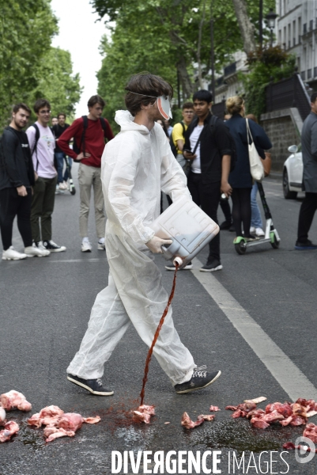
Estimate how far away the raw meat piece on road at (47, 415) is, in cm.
434.4
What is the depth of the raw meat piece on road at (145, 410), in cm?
444.1
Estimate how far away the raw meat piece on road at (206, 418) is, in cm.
435.2
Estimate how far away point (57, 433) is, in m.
4.148
